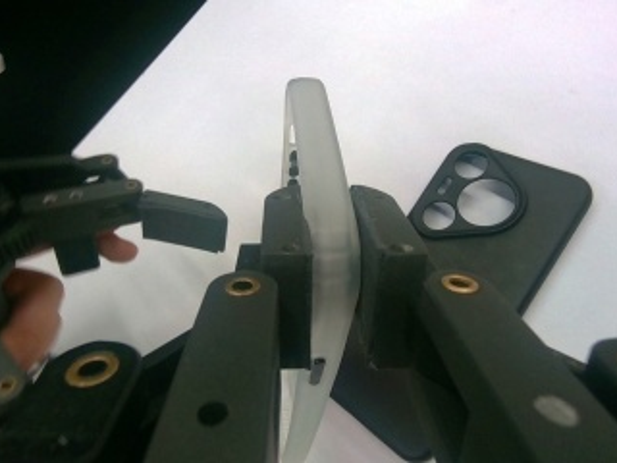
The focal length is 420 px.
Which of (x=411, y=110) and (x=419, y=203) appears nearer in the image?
(x=419, y=203)

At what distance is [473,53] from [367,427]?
24.7 centimetres

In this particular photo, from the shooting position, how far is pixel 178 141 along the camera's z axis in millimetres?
385

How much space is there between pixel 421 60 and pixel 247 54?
17.5 centimetres

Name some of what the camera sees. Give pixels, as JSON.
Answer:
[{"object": "case", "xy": [319, 251]}]

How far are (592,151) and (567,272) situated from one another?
70mm

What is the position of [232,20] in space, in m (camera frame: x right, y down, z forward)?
(-0.080, -0.222, 0.436)

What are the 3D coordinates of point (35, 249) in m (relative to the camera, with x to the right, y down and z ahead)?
(-0.118, 0.008, 0.177)

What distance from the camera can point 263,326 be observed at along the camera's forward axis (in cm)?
6.4

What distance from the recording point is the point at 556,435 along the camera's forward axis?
0.151ft

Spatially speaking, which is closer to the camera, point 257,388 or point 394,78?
point 257,388

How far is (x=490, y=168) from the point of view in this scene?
0.766 ft

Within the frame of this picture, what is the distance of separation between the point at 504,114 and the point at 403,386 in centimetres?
17.1

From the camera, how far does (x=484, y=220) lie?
0.232 metres

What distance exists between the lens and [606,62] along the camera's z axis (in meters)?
0.244

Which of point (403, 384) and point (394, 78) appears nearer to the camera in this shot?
point (403, 384)

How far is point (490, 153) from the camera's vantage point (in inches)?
9.30

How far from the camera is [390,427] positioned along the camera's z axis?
20.0 cm
